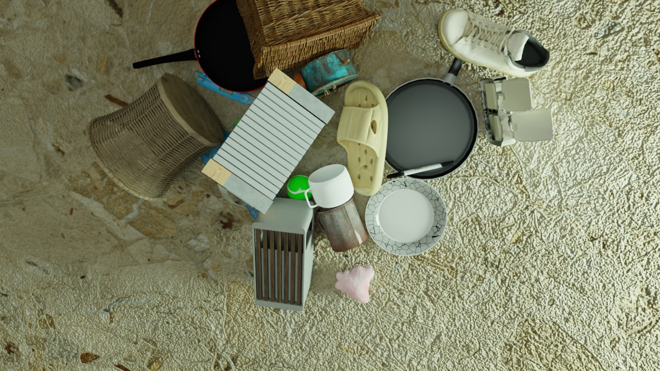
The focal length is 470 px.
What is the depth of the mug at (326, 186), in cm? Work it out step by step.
Opposite edges: (305, 191), (354, 191)
Physical size across the line of sight ≈ 11.0 cm
Size in the image = 354 − 305 = 49 px
Depth = focal length × physical size ÷ size in the image = 470 × 11.0 ÷ 49 = 105.5 cm
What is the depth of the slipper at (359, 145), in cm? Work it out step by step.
Opposite edges: (366, 81), (358, 194)
Physical size across the line of sight ≈ 25.0 cm
Size in the image = √((366 − 358)² + (194 − 81)²) = 113 px
Depth = focal length × physical size ÷ size in the image = 470 × 25.0 ÷ 113 = 104.0 cm
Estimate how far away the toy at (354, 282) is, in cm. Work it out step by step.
Opposite edges: (336, 274), (374, 274)
Physical size across the line of sight ≈ 9.3 cm
Size in the image = 374 − 336 = 38 px
Depth = focal length × physical size ÷ size in the image = 470 × 9.3 ÷ 38 = 115.0 cm
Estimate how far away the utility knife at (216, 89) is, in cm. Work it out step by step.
Opposite edges: (194, 75), (252, 102)
Physical size across the line of sight ≈ 15.1 cm
Size in the image = √((252 − 194)² + (102 − 75)²) = 64 px
Depth = focal length × physical size ÷ size in the image = 470 × 15.1 ÷ 64 = 110.9 cm
